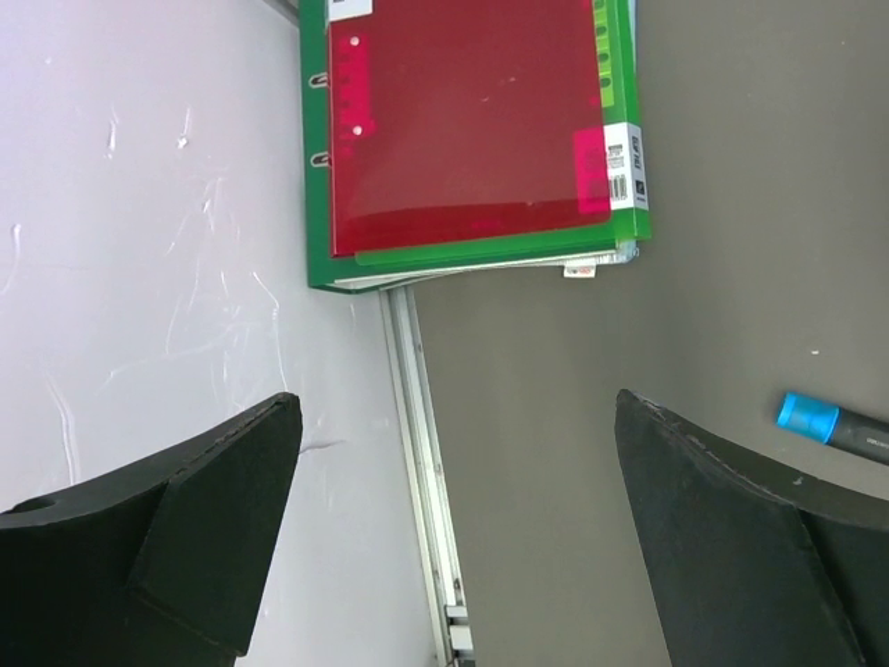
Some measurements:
How far would my fingertips travel in a straight line to get to the blue highlighter at (834, 424)? No need to be exact. Answer: 0.34 m
How far would my fingertips travel in a straight line to get to the binders at (472, 125)? No need to be exact. Answer: 0.38 m
